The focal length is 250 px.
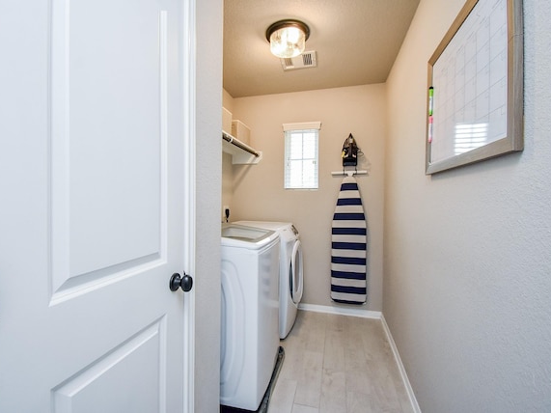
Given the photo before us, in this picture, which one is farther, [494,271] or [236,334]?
[236,334]

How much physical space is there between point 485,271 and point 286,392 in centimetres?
145

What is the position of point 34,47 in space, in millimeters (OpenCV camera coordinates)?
(-460, -302, 455)

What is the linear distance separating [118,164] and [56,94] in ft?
0.64

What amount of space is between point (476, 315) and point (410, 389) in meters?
1.06

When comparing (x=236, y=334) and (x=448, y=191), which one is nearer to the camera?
(x=448, y=191)

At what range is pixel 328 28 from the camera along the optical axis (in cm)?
188

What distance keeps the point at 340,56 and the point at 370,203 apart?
1.48 metres

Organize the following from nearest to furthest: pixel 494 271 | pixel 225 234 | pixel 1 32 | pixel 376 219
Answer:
pixel 1 32, pixel 494 271, pixel 225 234, pixel 376 219

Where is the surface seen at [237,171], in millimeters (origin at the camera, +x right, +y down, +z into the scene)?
(-479, -441, 3122)

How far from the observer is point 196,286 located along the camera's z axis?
1.01 metres

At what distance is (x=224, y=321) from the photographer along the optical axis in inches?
57.5

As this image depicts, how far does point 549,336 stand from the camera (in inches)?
24.0

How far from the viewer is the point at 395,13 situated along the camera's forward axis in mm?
1730

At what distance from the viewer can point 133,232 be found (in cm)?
71

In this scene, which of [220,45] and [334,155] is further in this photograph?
[334,155]

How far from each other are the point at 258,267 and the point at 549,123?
48.2 inches

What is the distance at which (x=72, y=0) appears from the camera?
1.71ft

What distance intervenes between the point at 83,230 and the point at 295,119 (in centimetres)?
273

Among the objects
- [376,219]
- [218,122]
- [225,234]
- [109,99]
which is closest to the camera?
[109,99]

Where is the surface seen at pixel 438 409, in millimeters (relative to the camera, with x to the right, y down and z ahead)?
(759, 950, 1216)

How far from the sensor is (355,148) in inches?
109

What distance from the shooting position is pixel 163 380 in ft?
2.71
